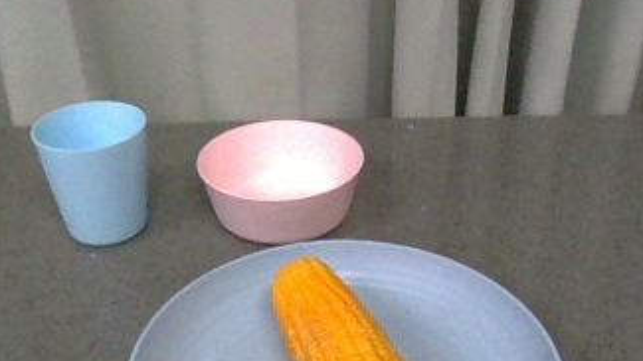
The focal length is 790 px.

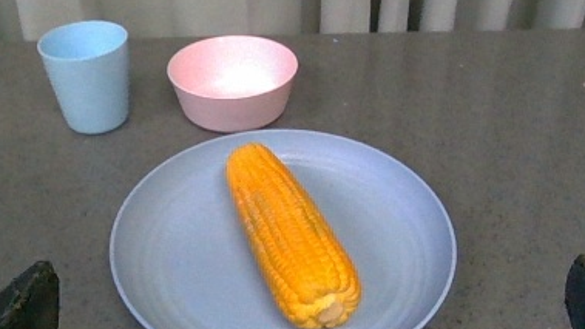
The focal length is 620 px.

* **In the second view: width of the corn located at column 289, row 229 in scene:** 50 millimeters
